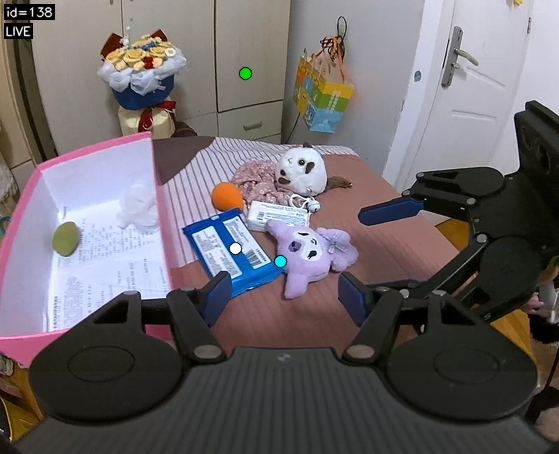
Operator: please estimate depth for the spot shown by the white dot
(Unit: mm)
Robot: 303 mm.
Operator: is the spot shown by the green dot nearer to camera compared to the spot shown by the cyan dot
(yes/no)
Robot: No.
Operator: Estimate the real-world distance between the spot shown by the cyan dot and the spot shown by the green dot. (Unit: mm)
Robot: 960 mm.
